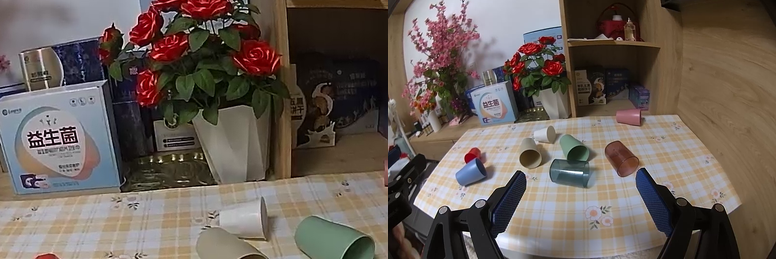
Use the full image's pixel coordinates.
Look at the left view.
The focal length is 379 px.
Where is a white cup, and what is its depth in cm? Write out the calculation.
Location: (244, 218)
Endpoints: (218, 218), (267, 218)
Apparent span = 267 − 218 = 49 px
Physical span ≈ 7.5 cm
Distance from the camera = focal length × physical span / apparent span = 379 × 7.5 / 49 = 58.0 cm
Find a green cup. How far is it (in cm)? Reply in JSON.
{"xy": [333, 241], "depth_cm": 44.5}
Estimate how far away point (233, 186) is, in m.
0.737
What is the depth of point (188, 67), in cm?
61.2
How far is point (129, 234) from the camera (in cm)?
62.5
